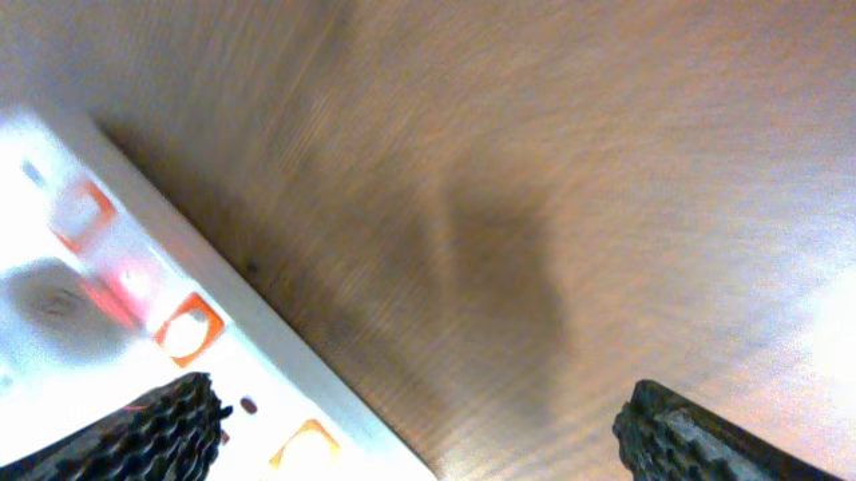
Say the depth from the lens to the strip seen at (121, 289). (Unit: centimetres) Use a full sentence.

The image puts the strip seen at (121, 289) at a depth of 13.9 centimeters.

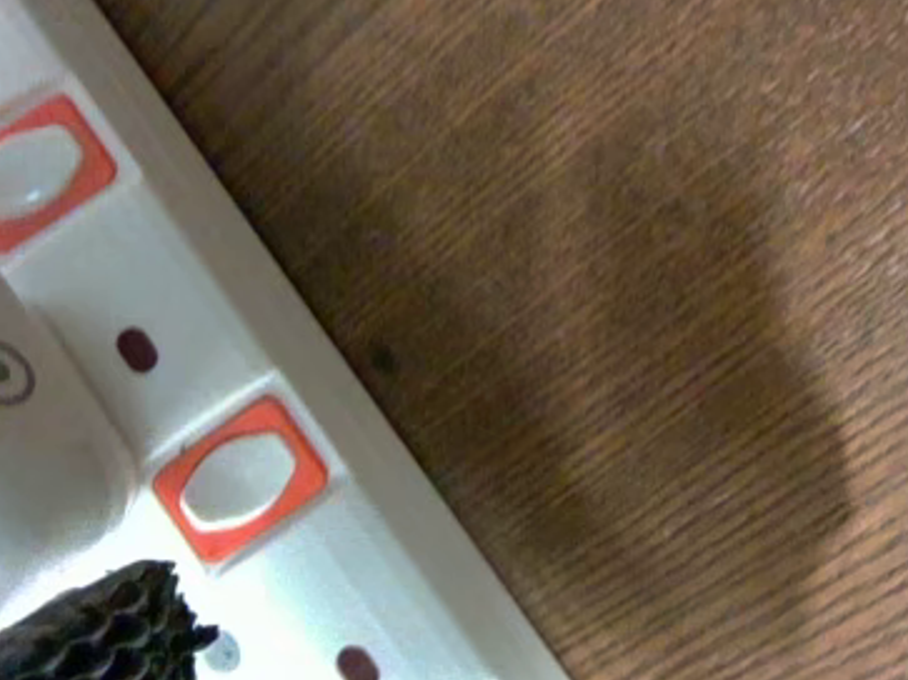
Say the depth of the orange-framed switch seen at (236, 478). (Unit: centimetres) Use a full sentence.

The image puts the orange-framed switch seen at (236, 478) at a depth of 11.4 centimeters.

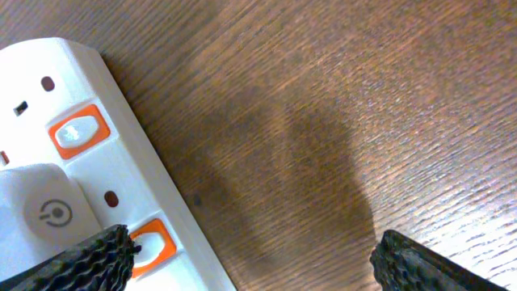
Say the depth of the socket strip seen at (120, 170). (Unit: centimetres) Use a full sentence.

The image puts the socket strip seen at (120, 170) at a depth of 10.5 centimeters.

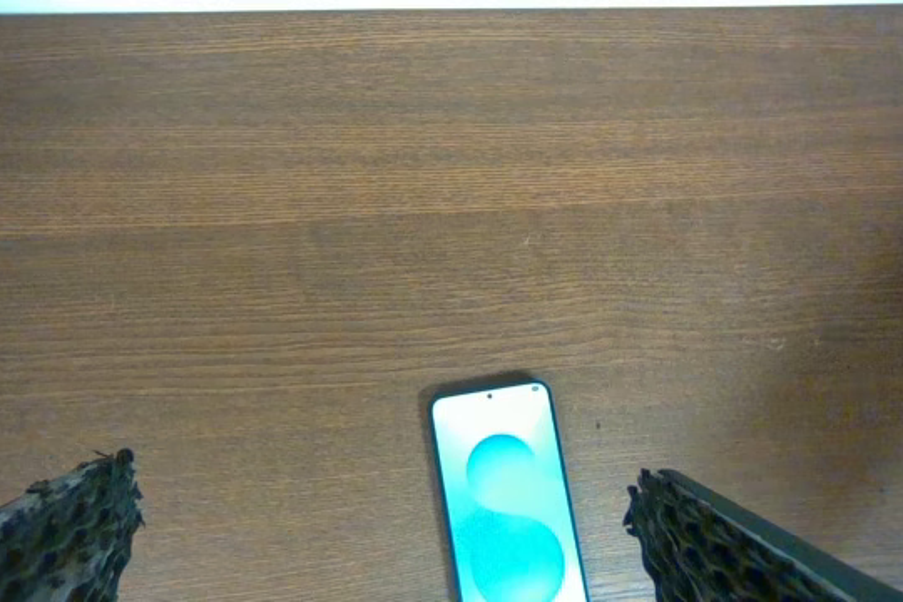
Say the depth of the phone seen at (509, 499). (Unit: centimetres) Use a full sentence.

The image puts the phone seen at (509, 499) at a depth of 32.0 centimeters.

